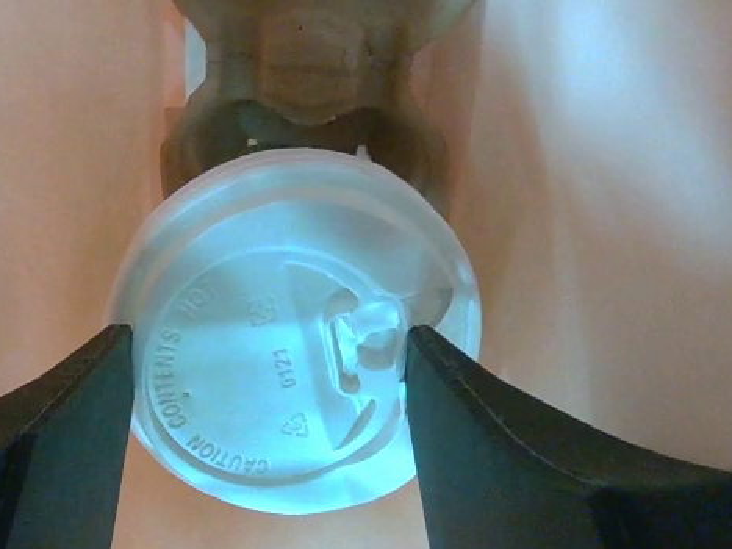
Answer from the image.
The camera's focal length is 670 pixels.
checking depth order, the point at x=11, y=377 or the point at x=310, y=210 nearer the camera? The point at x=310, y=210
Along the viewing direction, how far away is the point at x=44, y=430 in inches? Roughly 3.3 in
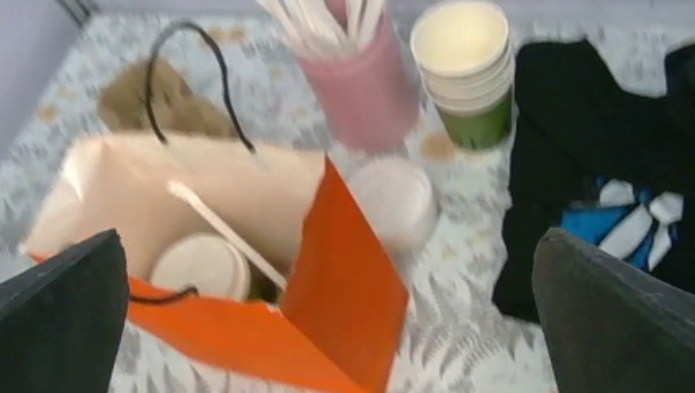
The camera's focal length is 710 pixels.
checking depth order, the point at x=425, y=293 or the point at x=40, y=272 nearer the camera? The point at x=40, y=272
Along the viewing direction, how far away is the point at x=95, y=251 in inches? Roughly 5.1 in
